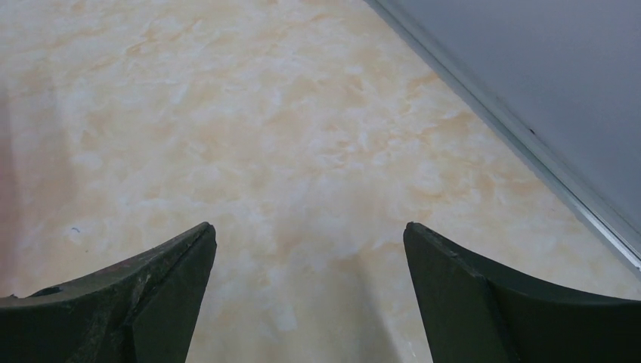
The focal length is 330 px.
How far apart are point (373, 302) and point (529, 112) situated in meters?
0.231

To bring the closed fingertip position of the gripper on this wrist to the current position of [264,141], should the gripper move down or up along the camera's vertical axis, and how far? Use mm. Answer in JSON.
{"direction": "up", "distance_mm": 53}

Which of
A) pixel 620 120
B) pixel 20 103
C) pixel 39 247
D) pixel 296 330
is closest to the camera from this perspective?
pixel 296 330

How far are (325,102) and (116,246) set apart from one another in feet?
0.615

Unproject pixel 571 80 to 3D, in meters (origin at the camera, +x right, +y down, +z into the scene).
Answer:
(0.204, -0.084, 0.262)

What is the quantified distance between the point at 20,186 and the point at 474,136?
0.342 metres

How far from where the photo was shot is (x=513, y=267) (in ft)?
0.675

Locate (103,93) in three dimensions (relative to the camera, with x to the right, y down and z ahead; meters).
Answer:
(-0.188, -0.078, 0.279)

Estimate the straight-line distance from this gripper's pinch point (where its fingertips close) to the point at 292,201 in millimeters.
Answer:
81

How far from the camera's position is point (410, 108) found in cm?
27.4

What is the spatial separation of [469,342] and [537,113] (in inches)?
10.93

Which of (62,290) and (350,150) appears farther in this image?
(350,150)

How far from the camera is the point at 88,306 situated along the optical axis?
2.56 inches

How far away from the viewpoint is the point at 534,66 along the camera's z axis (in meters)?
0.285

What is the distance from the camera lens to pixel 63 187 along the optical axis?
232mm

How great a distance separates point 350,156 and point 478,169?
96mm

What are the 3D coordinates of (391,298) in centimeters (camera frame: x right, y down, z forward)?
(4.2, 6.9, 19.6)

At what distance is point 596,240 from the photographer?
0.216m

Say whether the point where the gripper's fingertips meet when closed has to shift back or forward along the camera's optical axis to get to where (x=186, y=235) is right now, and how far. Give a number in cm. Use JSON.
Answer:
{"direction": "back", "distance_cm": 2.6}

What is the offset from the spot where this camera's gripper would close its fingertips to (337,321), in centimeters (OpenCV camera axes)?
(1.4, 6.0, 4.0)

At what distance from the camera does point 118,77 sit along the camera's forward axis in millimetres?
289

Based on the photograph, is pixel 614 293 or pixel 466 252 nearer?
pixel 466 252

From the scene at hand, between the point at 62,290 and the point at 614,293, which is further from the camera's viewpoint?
the point at 614,293

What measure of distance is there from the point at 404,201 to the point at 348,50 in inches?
6.53

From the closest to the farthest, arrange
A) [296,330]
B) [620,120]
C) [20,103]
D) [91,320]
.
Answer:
[91,320] → [296,330] → [620,120] → [20,103]

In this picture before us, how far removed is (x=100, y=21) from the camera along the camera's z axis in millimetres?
330

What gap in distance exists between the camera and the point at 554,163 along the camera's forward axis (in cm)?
25.3
